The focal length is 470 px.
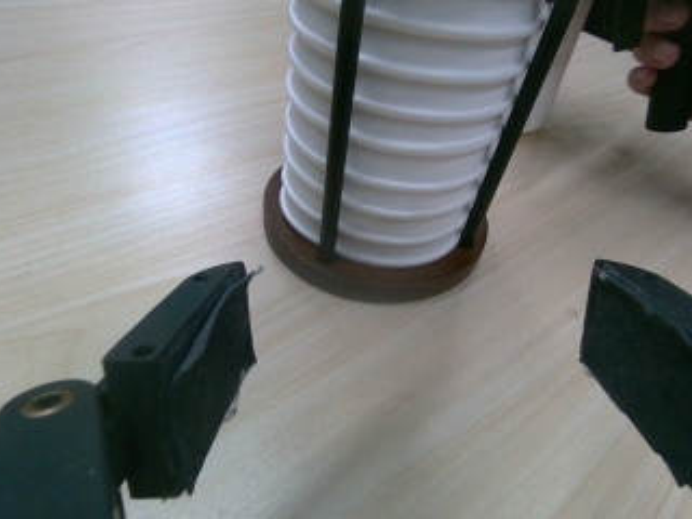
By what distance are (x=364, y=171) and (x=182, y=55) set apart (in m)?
0.250

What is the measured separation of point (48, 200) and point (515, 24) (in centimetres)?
20.7

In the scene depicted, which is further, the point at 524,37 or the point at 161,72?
the point at 161,72

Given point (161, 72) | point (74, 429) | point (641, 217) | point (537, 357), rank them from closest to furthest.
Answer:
point (74, 429) < point (537, 357) < point (641, 217) < point (161, 72)

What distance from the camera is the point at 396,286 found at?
189mm

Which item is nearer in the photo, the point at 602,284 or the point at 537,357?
the point at 602,284

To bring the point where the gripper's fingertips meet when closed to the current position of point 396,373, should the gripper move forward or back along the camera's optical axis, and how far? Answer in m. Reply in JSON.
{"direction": "forward", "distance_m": 0.060}

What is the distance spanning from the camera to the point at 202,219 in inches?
8.71

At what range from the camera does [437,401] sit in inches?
6.55

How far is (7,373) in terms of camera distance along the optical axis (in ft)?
0.520

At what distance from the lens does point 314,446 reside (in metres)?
0.151

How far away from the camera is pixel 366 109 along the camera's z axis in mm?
146

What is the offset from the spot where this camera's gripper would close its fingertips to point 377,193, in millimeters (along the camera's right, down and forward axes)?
(-5, -31, 55)

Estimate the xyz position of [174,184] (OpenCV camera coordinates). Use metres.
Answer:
(-0.085, -0.037, 0.237)

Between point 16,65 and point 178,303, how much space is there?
0.314m

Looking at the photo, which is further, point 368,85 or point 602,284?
point 368,85

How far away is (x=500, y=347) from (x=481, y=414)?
0.108ft

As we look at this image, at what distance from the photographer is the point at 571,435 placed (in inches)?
6.35

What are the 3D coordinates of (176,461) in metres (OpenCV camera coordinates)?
(-0.025, 0.029, 0.069)

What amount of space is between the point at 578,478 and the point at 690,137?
326 millimetres

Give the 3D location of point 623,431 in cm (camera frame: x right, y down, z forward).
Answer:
(10.1, 6.3, 16.5)

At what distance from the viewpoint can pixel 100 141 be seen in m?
0.257

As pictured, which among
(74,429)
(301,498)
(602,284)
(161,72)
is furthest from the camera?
(161,72)

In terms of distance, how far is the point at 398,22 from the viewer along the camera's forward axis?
12.7 centimetres

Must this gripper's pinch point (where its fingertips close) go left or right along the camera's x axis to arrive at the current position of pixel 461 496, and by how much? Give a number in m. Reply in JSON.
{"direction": "right", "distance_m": 0.020}

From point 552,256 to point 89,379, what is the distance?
8.09 inches

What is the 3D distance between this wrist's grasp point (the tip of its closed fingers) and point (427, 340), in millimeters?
78
